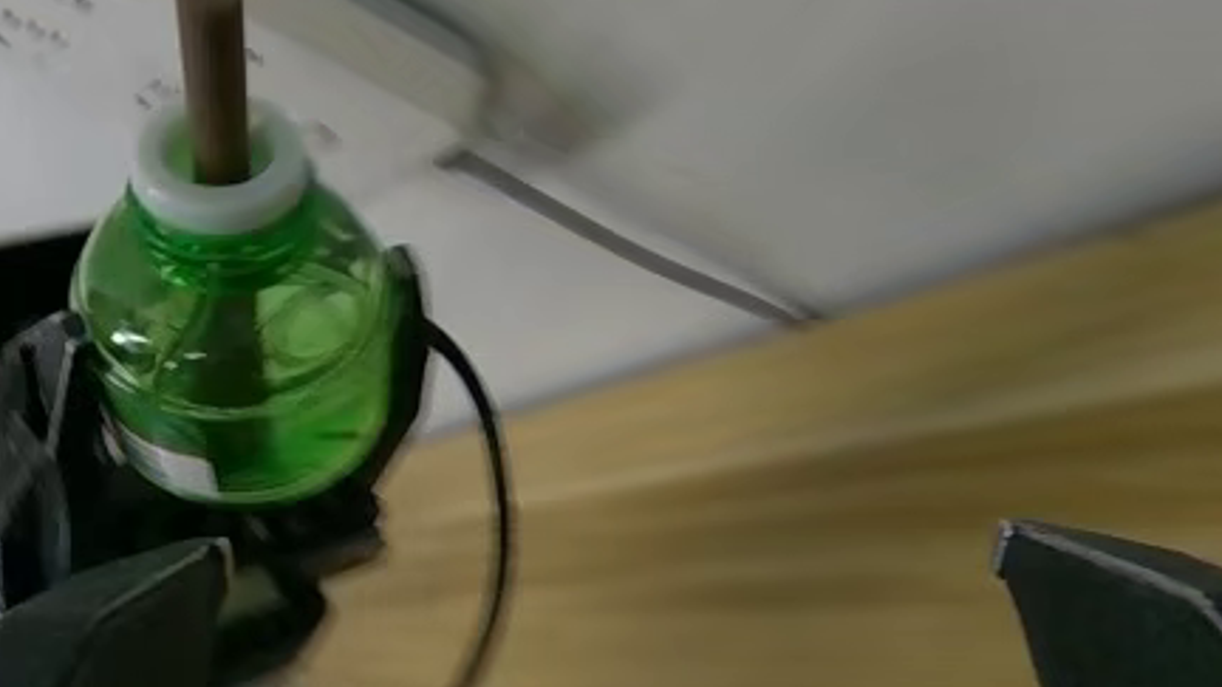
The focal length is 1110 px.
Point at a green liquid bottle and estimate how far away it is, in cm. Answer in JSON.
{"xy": [236, 306], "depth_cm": 15.2}
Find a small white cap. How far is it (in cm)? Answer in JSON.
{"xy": [244, 207], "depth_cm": 14.1}
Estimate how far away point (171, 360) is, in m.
0.157
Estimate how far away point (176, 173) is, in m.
0.141
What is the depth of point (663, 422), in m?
0.481
